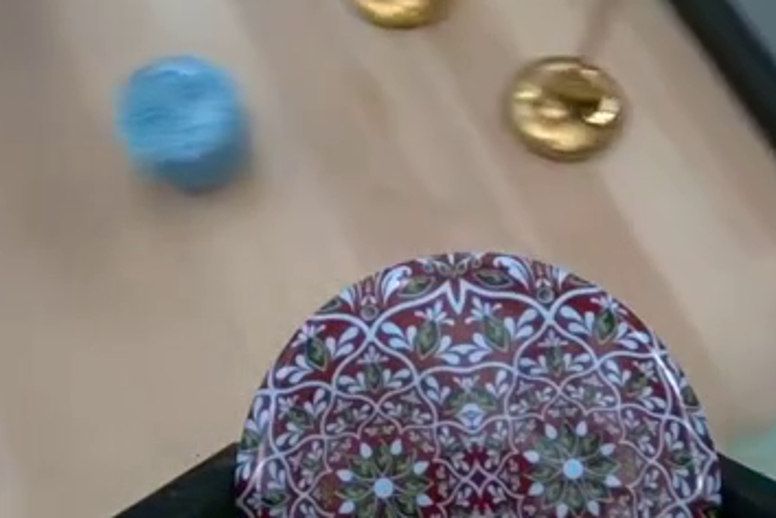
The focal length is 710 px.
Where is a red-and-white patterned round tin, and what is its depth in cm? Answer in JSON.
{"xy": [481, 479], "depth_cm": 8.5}
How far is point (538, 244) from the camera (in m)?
0.377
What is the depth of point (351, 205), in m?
0.380
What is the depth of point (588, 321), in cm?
8.9
